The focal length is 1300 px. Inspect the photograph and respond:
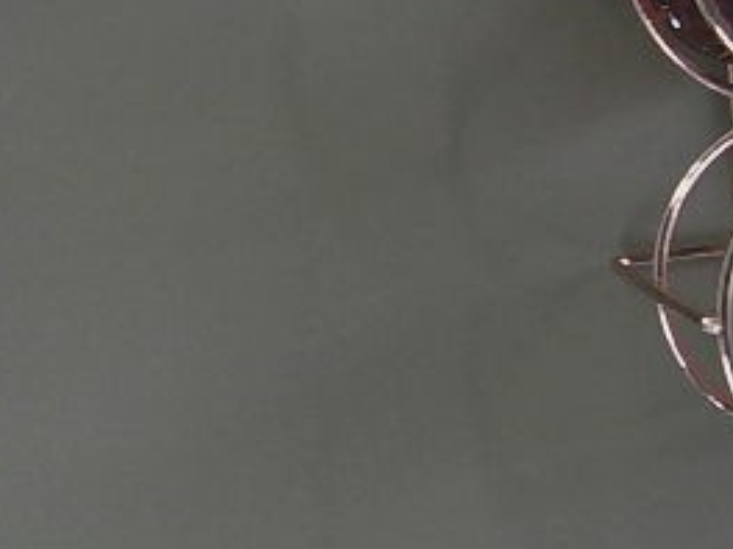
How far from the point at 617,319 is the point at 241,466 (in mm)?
121

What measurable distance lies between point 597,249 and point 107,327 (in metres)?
0.15

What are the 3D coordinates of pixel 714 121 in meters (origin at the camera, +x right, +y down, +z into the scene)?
(0.106, -0.046, 0.385)

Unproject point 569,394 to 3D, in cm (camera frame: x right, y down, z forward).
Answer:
(6.2, 3.6, 39.6)

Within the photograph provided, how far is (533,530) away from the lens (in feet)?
1.32

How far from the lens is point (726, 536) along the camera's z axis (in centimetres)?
40.4

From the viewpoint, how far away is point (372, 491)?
0.40 metres

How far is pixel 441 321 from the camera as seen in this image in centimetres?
39.1

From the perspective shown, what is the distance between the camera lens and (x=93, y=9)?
0.37m

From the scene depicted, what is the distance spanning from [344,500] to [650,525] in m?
0.09

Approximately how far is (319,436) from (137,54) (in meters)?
0.12

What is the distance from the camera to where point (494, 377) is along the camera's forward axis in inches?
15.52

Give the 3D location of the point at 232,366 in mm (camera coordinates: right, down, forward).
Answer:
(-39, 27, 391)

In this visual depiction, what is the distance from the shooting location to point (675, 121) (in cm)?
38.5

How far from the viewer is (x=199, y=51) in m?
0.38

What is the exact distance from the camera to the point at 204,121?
0.38 metres

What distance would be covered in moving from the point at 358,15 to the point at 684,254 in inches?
4.79

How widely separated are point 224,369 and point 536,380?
3.67 inches
